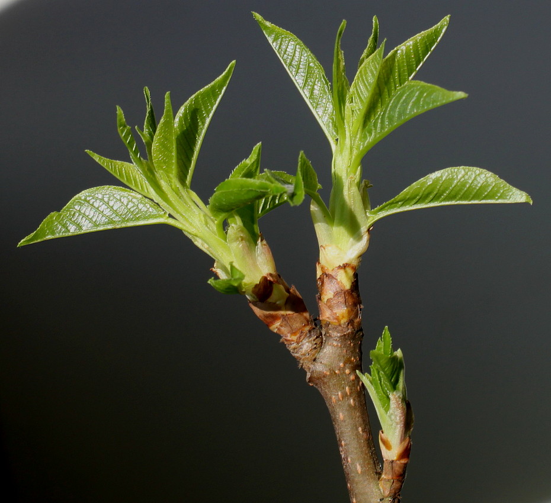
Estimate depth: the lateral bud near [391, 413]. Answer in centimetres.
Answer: Approx. 15.3 centimeters
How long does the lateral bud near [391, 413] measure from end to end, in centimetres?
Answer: Approx. 3.1 centimeters
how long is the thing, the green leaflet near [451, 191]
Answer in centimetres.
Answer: Approx. 2.6 centimeters
